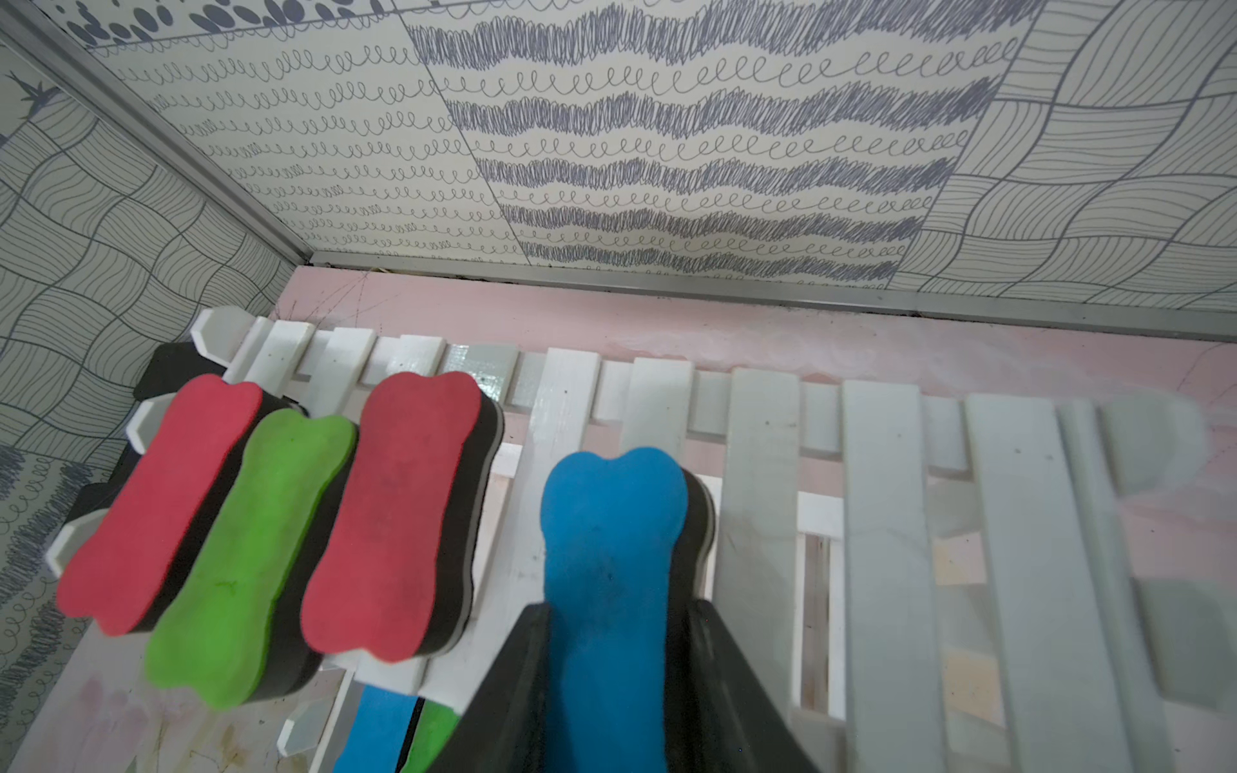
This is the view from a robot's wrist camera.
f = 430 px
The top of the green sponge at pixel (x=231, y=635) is 30 cm above the table.
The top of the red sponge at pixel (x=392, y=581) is 30 cm above the table.
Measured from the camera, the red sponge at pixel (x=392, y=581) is 11 cm away.
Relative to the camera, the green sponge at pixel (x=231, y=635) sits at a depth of 11 cm.
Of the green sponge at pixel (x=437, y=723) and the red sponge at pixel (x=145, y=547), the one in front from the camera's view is the red sponge.
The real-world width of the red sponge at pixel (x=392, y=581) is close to 4 cm.
